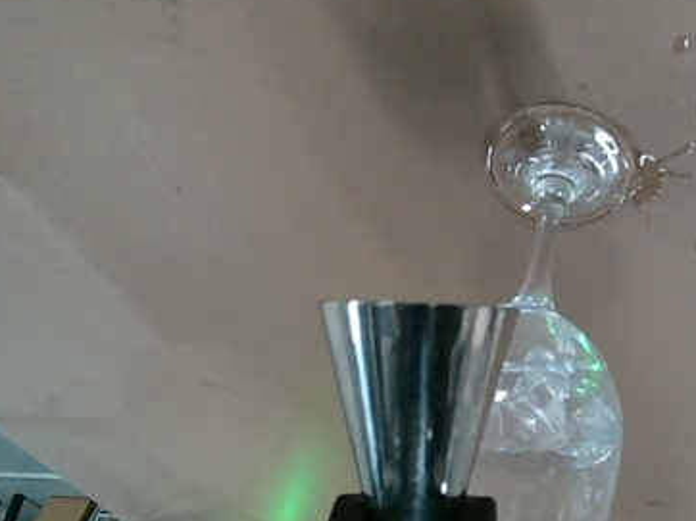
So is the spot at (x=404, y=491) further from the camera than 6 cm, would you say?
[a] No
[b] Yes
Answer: b
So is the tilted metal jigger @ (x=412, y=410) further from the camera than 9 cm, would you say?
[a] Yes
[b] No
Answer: a
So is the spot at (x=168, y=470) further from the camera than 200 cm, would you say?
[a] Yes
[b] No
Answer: b
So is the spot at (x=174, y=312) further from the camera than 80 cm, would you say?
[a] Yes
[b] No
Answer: b
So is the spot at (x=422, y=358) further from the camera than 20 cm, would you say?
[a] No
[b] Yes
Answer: a
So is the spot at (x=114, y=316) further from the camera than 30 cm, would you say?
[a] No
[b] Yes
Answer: b
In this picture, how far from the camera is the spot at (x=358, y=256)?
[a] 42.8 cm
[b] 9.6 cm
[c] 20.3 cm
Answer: a
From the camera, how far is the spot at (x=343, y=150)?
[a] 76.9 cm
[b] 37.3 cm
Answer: b
